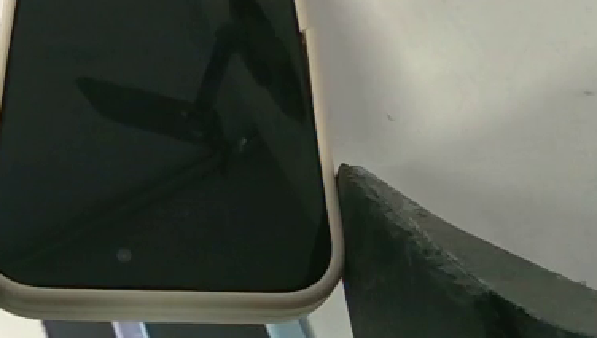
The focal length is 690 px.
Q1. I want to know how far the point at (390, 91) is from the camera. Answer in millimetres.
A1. About 185 mm

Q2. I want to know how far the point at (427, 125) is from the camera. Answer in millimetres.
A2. About 178 mm

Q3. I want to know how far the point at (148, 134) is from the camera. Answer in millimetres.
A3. About 138 mm

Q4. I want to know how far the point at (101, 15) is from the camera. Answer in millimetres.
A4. About 149 mm

